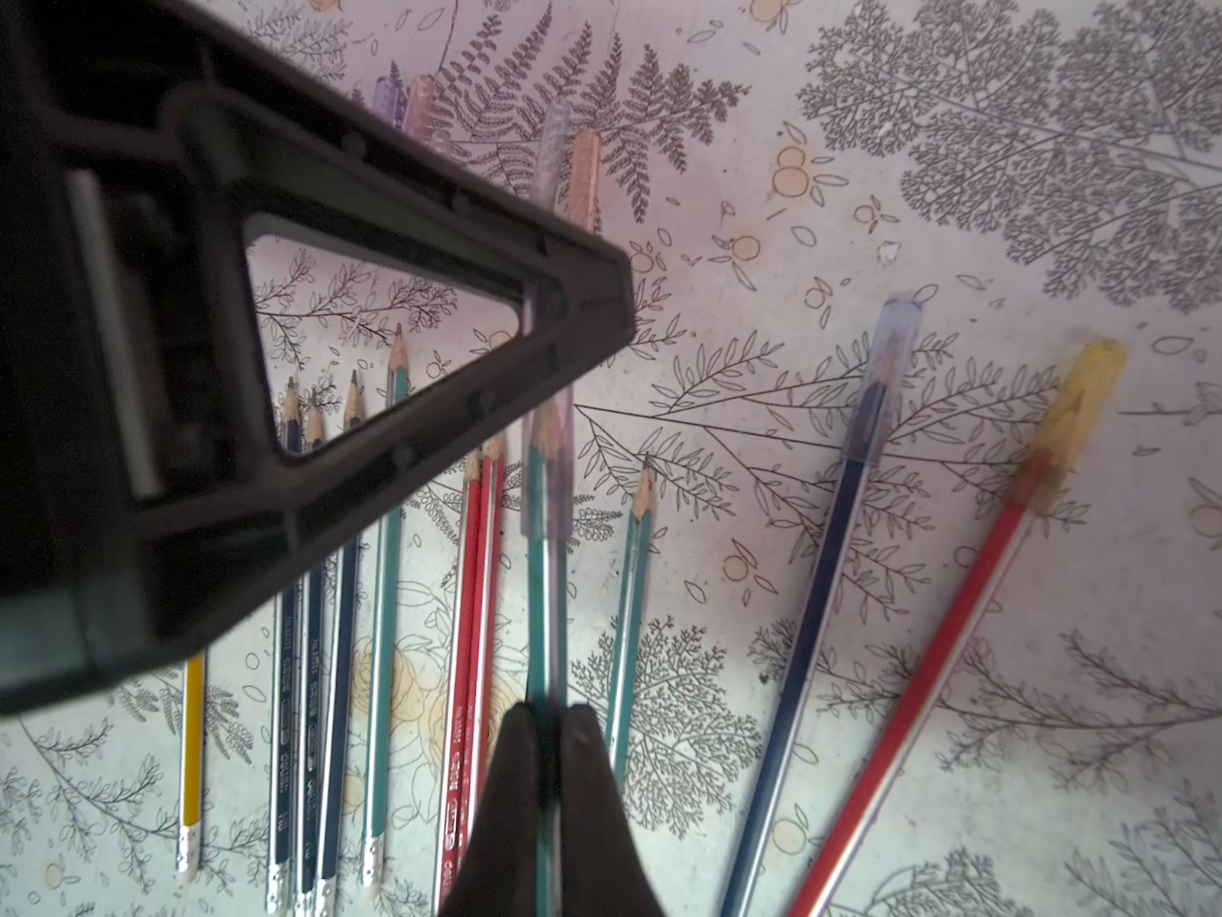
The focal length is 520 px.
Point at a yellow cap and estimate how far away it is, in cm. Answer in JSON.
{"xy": [1092, 377], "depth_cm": 14.4}
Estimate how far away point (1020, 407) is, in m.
0.147
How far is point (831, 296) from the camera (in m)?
0.163
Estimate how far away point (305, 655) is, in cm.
18.9
